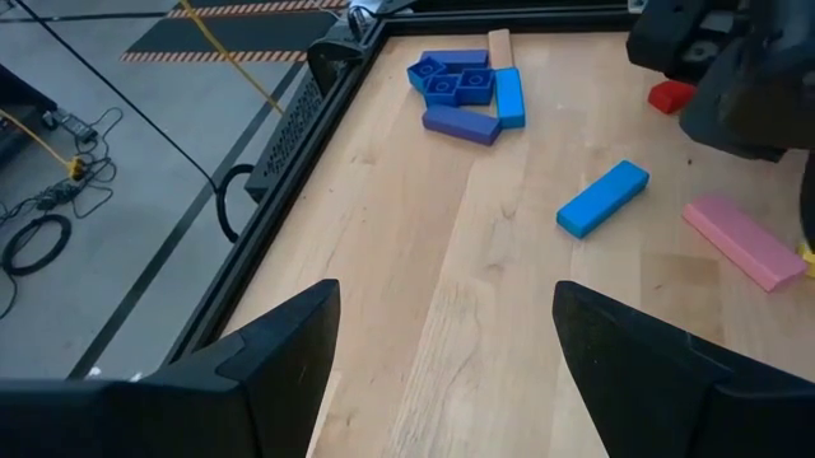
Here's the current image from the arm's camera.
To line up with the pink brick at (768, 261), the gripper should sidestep right.
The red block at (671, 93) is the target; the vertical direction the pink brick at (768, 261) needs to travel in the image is up.
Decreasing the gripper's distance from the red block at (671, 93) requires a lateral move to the right.
